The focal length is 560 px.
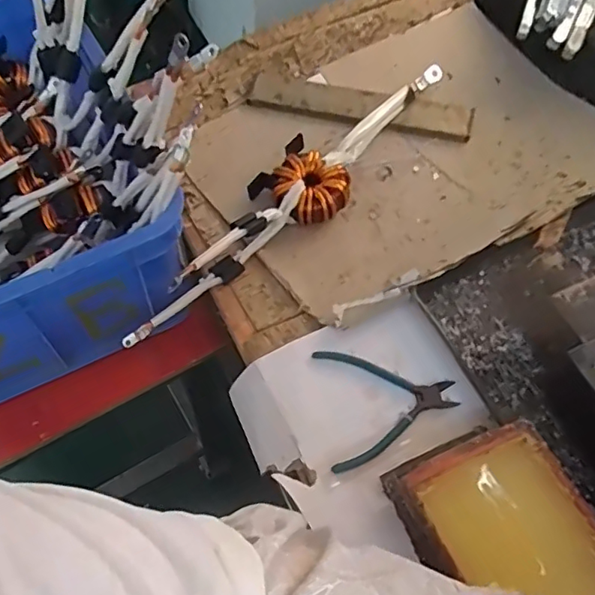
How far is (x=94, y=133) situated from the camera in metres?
0.626

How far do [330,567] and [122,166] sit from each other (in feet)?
1.600

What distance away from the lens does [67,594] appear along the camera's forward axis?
0.180 meters

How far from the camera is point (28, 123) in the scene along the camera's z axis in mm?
663

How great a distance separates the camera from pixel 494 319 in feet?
2.108

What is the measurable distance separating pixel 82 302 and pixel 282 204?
266 millimetres

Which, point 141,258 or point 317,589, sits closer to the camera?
point 317,589

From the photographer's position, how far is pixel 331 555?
10.00 inches

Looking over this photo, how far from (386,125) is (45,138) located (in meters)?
0.444

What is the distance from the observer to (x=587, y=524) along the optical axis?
19.02 inches

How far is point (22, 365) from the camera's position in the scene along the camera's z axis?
614 millimetres

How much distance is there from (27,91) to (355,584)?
2.343 ft

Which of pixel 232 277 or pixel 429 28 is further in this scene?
pixel 429 28

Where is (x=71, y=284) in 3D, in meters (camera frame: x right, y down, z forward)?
(-0.220, -0.013, 0.525)

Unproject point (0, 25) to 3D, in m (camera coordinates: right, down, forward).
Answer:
(-0.381, -0.346, 0.707)

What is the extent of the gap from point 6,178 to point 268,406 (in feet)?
1.349

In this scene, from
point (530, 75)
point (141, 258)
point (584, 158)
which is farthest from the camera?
point (530, 75)

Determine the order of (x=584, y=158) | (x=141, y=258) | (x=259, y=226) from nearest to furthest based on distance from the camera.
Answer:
(x=141, y=258) → (x=259, y=226) → (x=584, y=158)

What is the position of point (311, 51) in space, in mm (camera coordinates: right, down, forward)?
(17, -367, 884)

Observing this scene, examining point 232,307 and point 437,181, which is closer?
point 232,307

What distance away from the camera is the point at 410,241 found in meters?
0.714

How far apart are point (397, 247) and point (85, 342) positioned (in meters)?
0.395

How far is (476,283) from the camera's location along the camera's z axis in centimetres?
66.6
